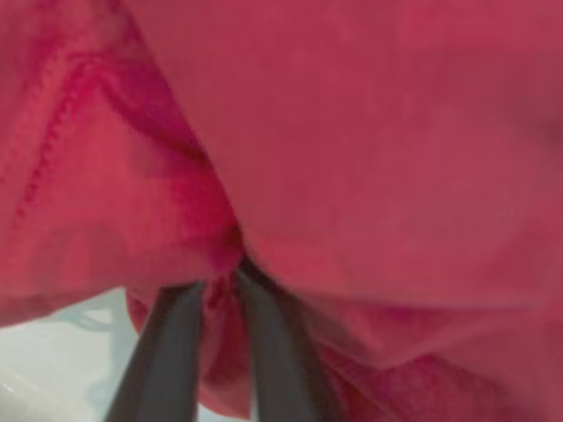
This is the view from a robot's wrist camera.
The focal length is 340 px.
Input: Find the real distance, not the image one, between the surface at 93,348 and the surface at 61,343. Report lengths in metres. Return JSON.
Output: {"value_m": 0.013}
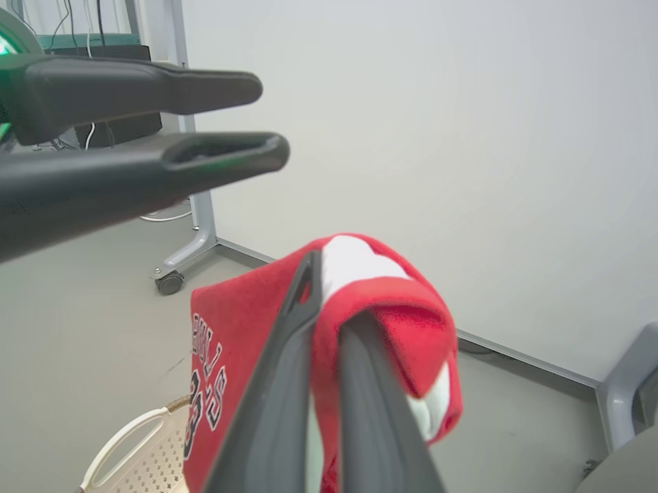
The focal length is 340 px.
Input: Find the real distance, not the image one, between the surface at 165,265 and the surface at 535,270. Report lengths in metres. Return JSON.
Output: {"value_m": 0.793}
